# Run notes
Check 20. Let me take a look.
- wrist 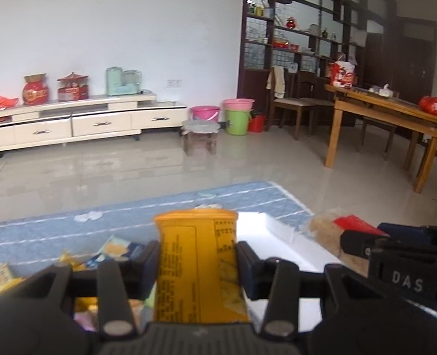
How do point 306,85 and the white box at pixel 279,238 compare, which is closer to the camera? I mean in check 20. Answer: The white box at pixel 279,238 is nearer the lens.
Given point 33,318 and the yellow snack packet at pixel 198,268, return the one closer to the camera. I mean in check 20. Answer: The closer one is point 33,318.
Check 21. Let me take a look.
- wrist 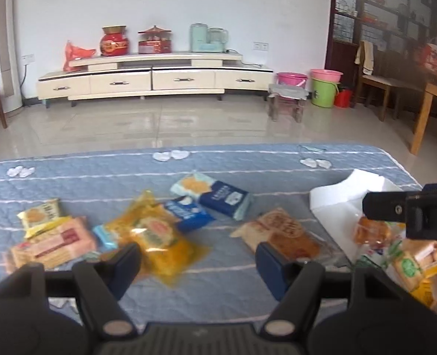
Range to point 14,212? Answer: 0.34 m, roughly.
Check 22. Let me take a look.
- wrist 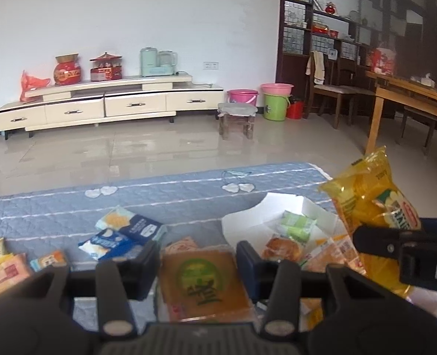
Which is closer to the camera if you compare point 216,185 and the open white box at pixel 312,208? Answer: Closer: the open white box at pixel 312,208
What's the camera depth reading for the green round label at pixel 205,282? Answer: It's about 0.12 m away.
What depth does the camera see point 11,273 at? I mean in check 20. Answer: 0.36 m or so.
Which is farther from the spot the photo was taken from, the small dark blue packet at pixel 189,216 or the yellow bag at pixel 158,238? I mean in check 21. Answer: The small dark blue packet is deeper.
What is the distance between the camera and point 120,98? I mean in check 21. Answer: It's 2.51 m away.
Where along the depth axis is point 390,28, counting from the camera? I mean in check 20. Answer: Close to 3.88 m.
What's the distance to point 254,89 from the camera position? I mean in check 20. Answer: 3.22 m from the camera.
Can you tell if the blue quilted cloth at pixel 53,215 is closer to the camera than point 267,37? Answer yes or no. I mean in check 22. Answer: Yes
